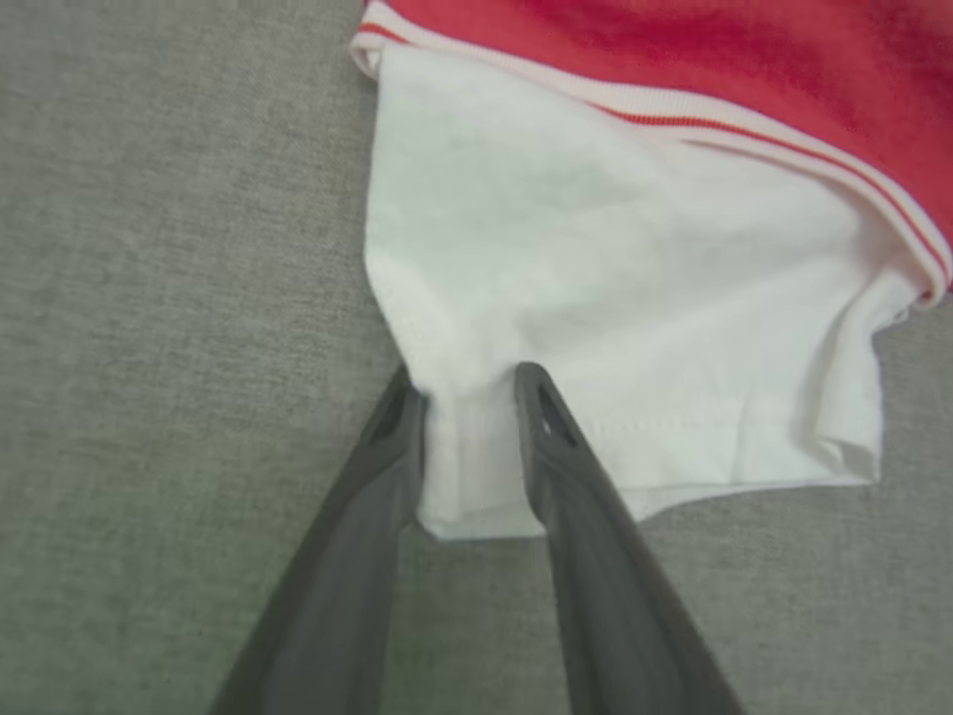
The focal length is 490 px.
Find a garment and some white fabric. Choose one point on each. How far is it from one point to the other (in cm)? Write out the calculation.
Garment: pixel (670, 205), depth ≈ 10.0 cm
White fabric: pixel (617, 254), depth ≈ 10.2 cm
Offset across the image ≈ 1.5 cm
Depth offset = 10.2 - 10.0 = 0.2 cm
Straight-line distance = √(offset across the image² + depth offset²) = √(1.5² + 0.2²) = 1.5 cm
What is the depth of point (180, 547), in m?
0.085
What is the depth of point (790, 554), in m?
0.107
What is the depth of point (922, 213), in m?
0.115
